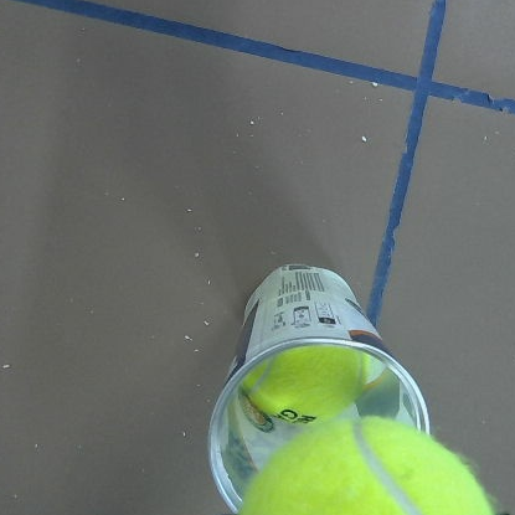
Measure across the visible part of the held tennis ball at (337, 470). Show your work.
Real size ≈ 5.9 cm
Opposite edges: (262, 470), (469, 470)
Size in pixels = 469 − 262 = 207 px
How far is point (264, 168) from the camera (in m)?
0.40
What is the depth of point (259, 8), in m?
0.39
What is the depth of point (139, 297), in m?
0.40
